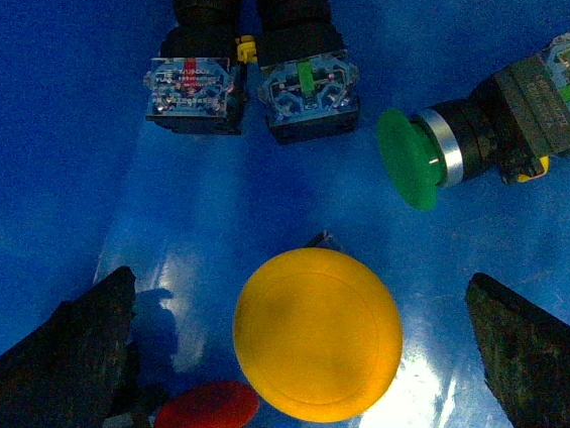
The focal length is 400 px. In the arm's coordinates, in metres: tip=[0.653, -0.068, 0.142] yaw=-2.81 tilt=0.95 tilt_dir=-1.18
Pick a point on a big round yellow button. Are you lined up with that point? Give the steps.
Big round yellow button: pixel (318, 337)
Going straight down, the gripper lands at: (294, 275)
Gap right in the picture: about 0.005 m
Gap up in the picture: about -0.016 m
Picture right, in the arm's axes = (cos(yaw), sin(yaw)) = (cos(-2.81), sin(-2.81)) = (-0.946, -0.326)
Picture up, in the arm's axes = (-sin(yaw), cos(yaw)) = (0.326, -0.946)
Move = gap right * picture right + gap up * picture up = 0.005 * (-0.946, -0.326) + (-0.016) * (0.326, -0.946) = (-0.010, 0.014) m
Goal = tip + move = (0.653, -0.068) + (-0.010, 0.014) = (0.643, -0.054) m
Length of the move = sqrt((-0.010)^2 + 0.014^2) = 0.017 m
Lined up (within 0.02 m)? 0.017 < 0.02, so yes
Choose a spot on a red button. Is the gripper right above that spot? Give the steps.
Red button: pixel (208, 407)
Going straight down, the gripper lands at: (294, 275)
Gap right in the picture: about -0.030 m
Gap up in the picture: about -0.034 m
Picture right, in the arm's axes = (cos(yaw), sin(yaw)) = (cos(-2.81), sin(-2.81)) = (-0.946, -0.326)
Picture up, in the arm's axes = (-sin(yaw), cos(yaw)) = (0.326, -0.946)
Move = gap right * picture right + gap up * picture up = -0.030 * (-0.946, -0.326) + (-0.034) * (0.326, -0.946) = (0.017, 0.042) m
Goal = tip + move = (0.653, -0.068) + (0.017, 0.042) = (0.670, -0.026) m
Length of the move = sqrt(0.017^2 + 0.042^2) = 0.045 m
Lined up (within 0.02 m)? 0.045 >= 0.02, so no
